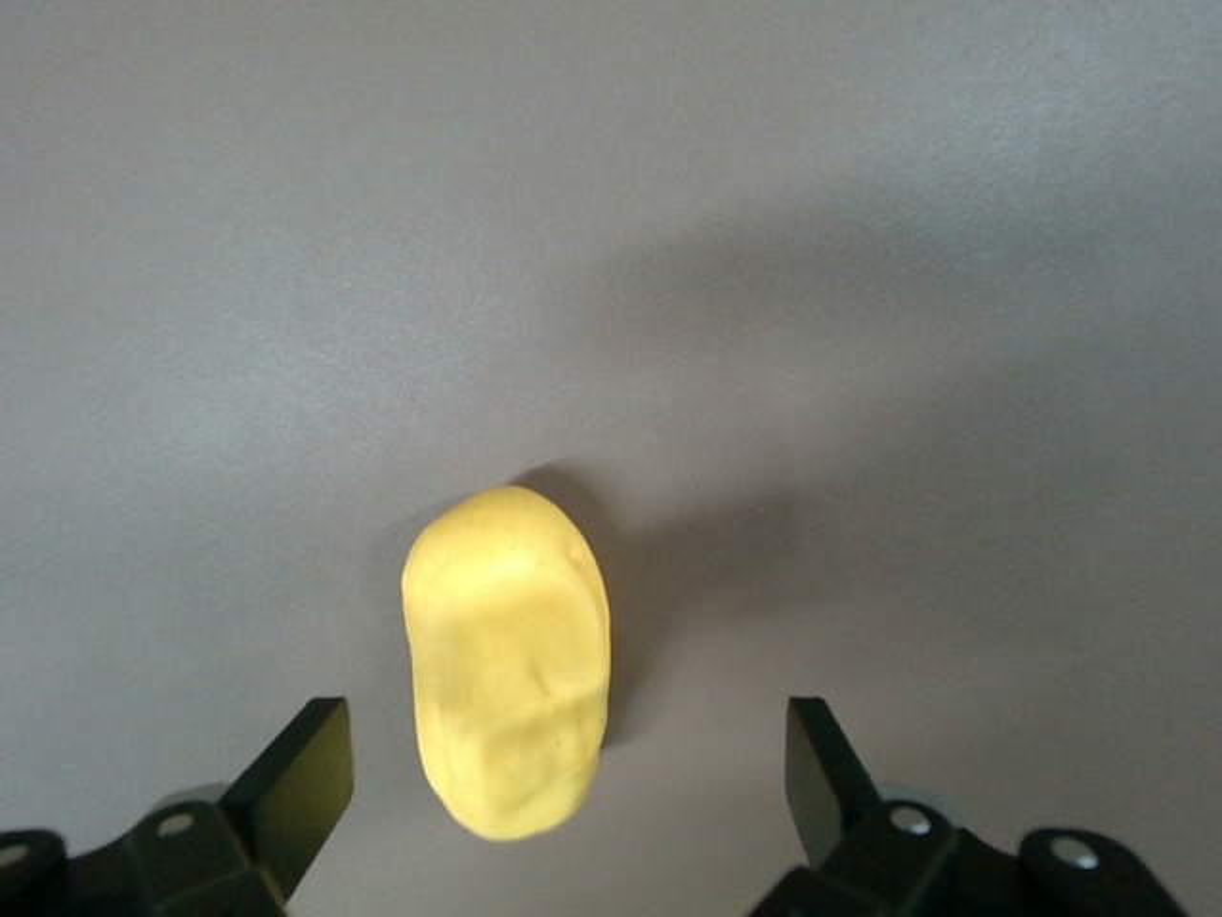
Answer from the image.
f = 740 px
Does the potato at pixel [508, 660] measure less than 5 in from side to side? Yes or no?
yes
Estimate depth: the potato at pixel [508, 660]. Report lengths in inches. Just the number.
6.9
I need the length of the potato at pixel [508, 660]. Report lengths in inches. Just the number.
3.4
